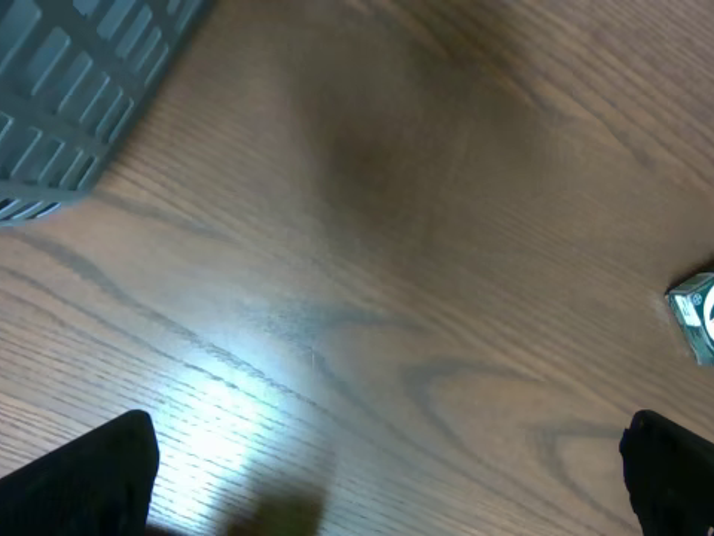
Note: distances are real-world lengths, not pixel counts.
[request] Measure the straight-line distance from point (146, 34) to point (57, 468). A rough figure will do. Write numbers in words.
[reply] twenty-four centimetres
[request] What distance is point (659, 465) from the camera at? A rough figure will do. Write numbers in words.
[reply] eight centimetres
[request] What's the depth to point (39, 319)? A rough figure will do. Write numbers in words.
[reply] thirty-two centimetres
[request] Point (39, 319) from point (61, 364), distance? A rough figure will do. Write numbers in words.
[reply] three centimetres
[request] Need depth of point (267, 222) from the camera. A rough figure will do. Write numbers in words.
[reply] thirty-three centimetres
